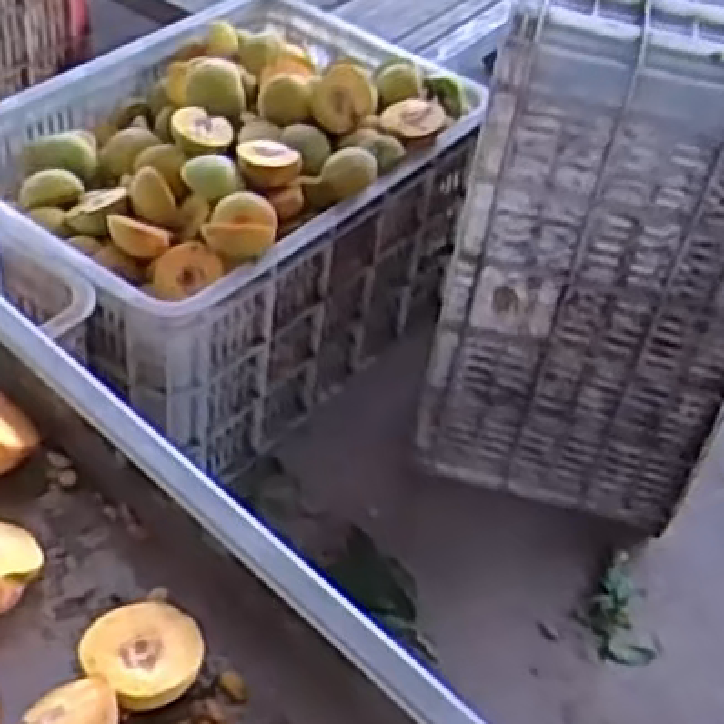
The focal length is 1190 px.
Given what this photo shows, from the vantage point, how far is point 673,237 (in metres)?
1.010

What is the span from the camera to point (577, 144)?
0.970m

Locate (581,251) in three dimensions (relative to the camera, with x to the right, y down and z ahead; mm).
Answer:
(190, -95, 1038)

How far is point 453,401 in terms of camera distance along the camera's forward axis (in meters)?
1.185

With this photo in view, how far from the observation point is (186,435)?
1.108m

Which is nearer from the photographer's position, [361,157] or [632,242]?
[632,242]

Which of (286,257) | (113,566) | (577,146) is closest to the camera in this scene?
(113,566)

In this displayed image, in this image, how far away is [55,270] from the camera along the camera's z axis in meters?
1.028

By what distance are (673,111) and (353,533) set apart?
498 millimetres

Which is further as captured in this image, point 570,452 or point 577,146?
point 570,452

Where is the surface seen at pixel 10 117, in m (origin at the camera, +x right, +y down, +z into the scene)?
(-0.367, -0.255, 1.236)

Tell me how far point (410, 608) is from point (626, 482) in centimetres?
25.8

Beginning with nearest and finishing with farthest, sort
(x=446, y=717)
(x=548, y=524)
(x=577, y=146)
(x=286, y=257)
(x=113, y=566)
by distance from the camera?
(x=446, y=717)
(x=113, y=566)
(x=577, y=146)
(x=286, y=257)
(x=548, y=524)

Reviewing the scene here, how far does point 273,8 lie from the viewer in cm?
147.0

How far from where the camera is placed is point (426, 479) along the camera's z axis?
1.247 meters

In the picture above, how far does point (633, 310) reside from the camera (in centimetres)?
107.2

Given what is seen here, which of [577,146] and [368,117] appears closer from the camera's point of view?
[577,146]

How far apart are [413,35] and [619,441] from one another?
75.1cm

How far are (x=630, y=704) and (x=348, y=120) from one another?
0.629 meters

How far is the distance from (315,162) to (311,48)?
1.076ft

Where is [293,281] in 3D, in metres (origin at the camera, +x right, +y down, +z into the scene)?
(-0.065, -0.077, 1.139)

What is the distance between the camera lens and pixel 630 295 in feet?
3.491

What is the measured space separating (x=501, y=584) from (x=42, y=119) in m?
0.679
